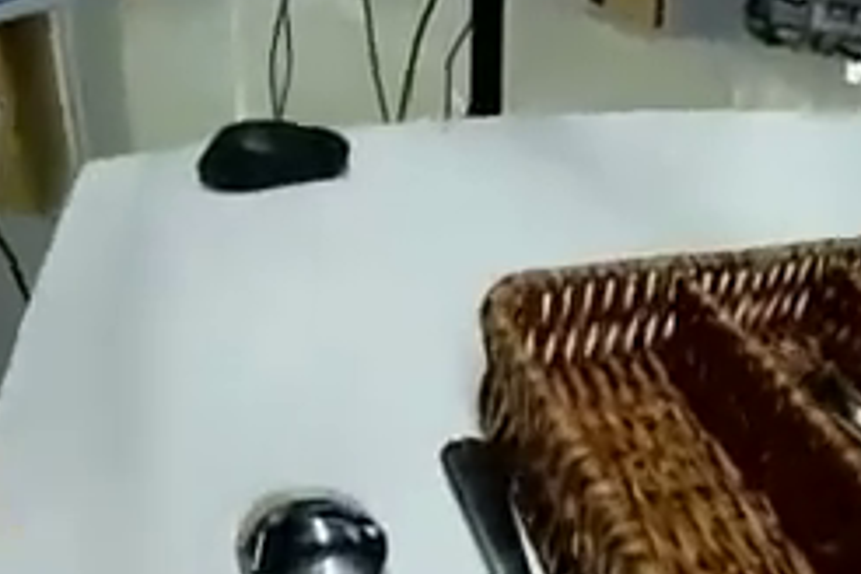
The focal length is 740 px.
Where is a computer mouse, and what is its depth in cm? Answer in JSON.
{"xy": [257, 155], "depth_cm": 45.6}
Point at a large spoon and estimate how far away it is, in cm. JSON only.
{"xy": [309, 551], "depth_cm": 22.0}
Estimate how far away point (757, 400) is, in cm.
23.4
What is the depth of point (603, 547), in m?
0.174
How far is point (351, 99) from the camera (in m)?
3.299
